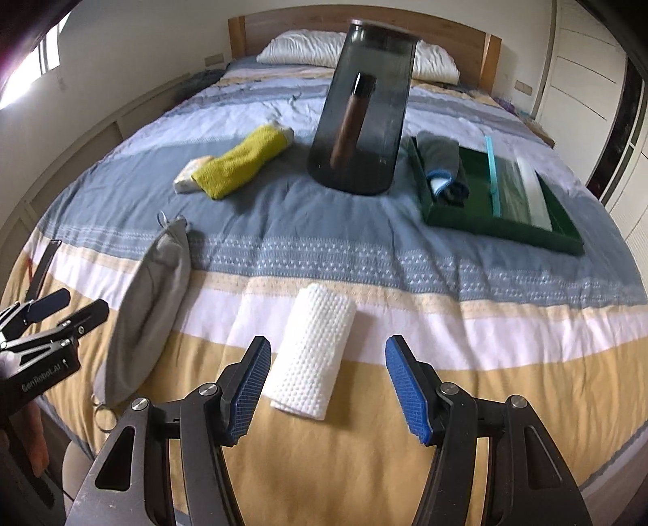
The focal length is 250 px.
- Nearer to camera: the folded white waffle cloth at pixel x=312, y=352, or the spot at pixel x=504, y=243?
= folded white waffle cloth at pixel x=312, y=352
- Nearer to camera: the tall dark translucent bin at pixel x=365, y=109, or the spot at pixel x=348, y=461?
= spot at pixel x=348, y=461
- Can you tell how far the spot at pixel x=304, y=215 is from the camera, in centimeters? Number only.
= 30.0
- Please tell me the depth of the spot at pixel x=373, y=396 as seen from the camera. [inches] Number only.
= 7.2
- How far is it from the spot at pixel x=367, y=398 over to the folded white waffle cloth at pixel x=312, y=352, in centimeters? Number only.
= 5.8
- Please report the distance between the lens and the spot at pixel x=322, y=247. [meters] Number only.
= 0.269
